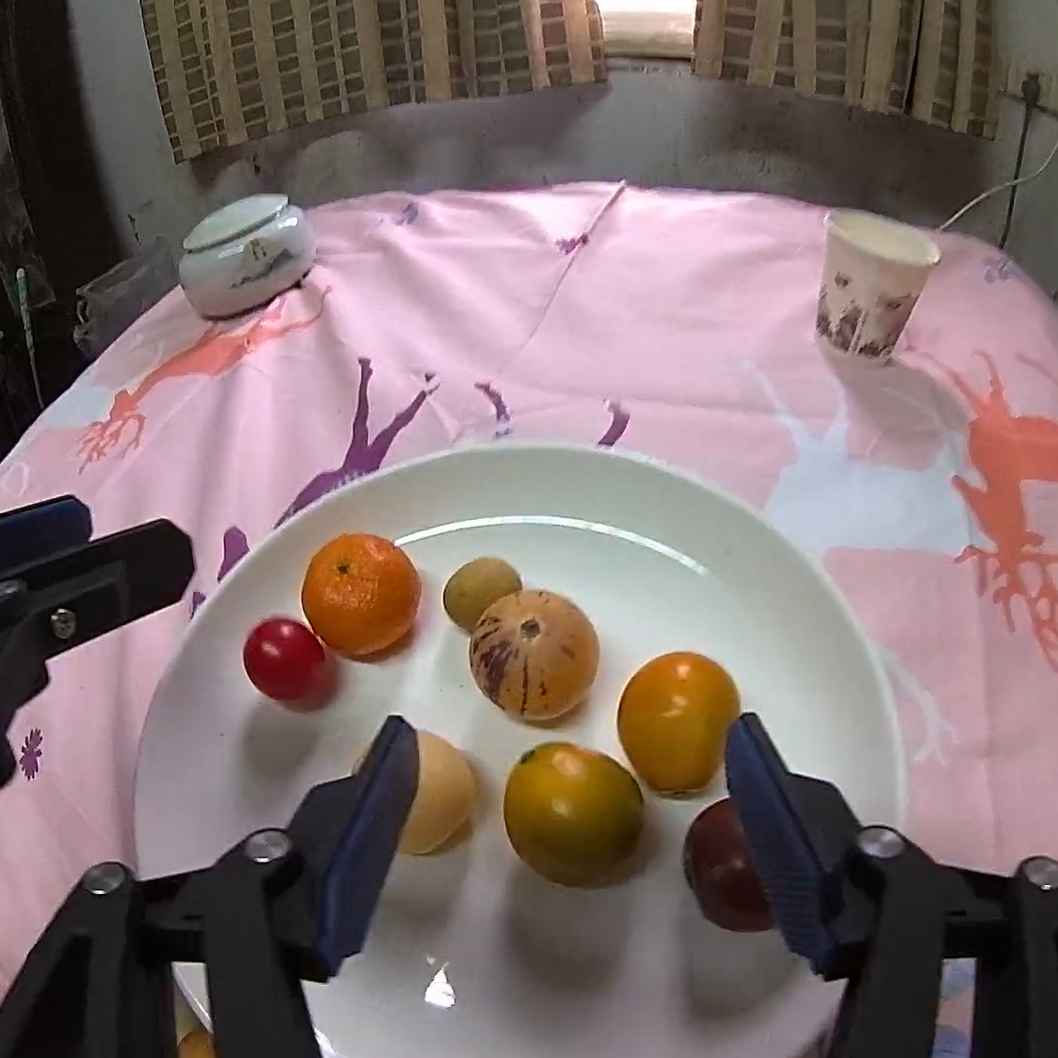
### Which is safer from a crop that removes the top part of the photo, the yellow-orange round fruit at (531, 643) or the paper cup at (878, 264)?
the yellow-orange round fruit

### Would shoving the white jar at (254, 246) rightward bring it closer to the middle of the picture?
yes

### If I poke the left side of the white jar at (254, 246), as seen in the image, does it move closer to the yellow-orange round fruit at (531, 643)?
yes

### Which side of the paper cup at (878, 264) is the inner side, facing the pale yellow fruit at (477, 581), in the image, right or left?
left

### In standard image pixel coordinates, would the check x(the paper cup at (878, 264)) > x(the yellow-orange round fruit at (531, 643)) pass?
yes

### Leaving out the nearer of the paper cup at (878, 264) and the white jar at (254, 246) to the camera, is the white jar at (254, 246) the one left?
yes

